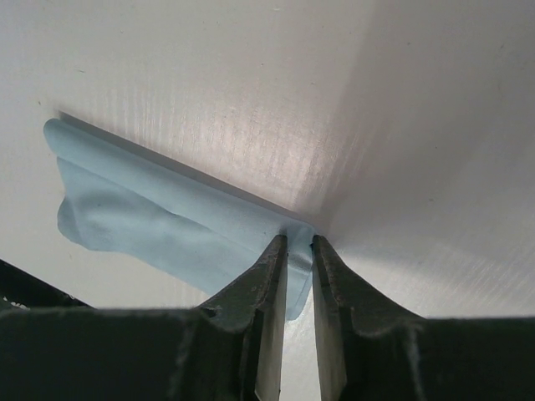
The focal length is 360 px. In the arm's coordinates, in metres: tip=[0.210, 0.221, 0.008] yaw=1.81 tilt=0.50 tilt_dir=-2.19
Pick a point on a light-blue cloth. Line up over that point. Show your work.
Light-blue cloth: at (142, 212)
Going straight down, the gripper lands at: (299, 241)
Offset right in the picture ≈ -0.081 m
Offset up in the picture ≈ -0.003 m
Picture right, in the arm's axes = (cos(yaw), sin(yaw)) = (cos(1.81), sin(1.81)) = (-0.237, 0.972)
Picture up, in the arm's axes = (-sin(yaw), cos(yaw)) = (-0.972, -0.237)
Move = offset right · picture right + offset up · picture up = -0.081 · (-0.237, 0.972) + (-0.003) · (-0.972, -0.237) = (0.022, -0.078) m
Goal = tip + move = (0.210, 0.221) + (0.022, -0.078) = (0.232, 0.143) m
Length of the move = √(0.022² + (-0.078)²) = 0.081 m
Lined up before the move (within 0.02 m)? 0.081 ≥ 0.02, so no
